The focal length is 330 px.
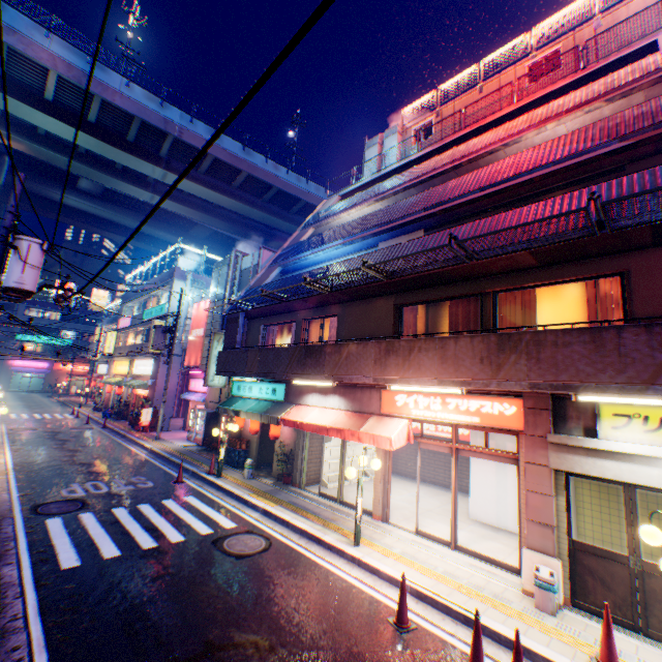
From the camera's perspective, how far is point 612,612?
20.1 ft

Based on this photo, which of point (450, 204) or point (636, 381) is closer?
point (636, 381)

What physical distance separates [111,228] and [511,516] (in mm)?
57777

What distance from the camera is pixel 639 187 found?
21.9ft

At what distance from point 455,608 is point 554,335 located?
5.58m

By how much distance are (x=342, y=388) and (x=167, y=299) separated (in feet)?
75.6

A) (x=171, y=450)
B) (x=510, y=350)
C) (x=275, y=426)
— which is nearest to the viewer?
(x=510, y=350)

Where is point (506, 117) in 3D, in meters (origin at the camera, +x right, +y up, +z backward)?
(7.90, 9.62, -14.91)

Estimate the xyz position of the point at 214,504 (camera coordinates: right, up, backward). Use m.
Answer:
(-3.94, -5.86, -11.20)

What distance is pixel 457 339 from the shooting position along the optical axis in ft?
26.3

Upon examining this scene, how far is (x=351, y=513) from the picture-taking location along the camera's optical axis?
10.6m

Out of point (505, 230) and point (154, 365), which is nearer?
point (505, 230)

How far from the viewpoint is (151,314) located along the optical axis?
1136 inches

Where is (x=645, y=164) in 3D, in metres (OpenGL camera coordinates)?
(8.15, 4.29, -8.56)

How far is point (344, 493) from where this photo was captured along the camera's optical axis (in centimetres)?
1280

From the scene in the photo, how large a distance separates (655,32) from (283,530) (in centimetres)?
2060

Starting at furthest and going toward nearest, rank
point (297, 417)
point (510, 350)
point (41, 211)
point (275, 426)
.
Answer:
point (41, 211) → point (275, 426) → point (297, 417) → point (510, 350)

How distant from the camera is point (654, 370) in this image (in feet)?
18.1

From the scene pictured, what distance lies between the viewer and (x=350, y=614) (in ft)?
20.2

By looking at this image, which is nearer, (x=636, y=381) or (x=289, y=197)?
(x=636, y=381)

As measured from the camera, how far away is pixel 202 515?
10164 mm

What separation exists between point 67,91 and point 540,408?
120 ft

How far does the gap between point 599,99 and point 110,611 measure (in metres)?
18.1
